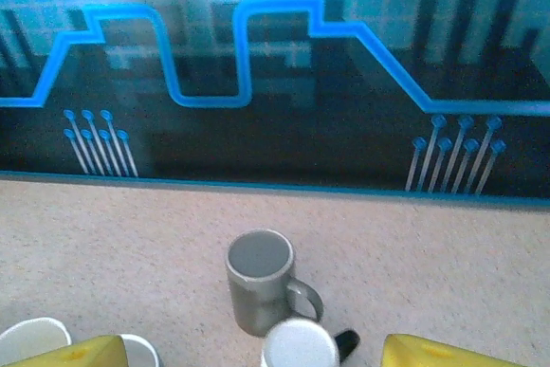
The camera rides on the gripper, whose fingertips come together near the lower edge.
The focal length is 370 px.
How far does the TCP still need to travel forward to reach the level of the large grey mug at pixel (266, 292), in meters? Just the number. 0.242
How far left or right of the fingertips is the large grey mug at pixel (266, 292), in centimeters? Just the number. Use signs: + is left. -1.7
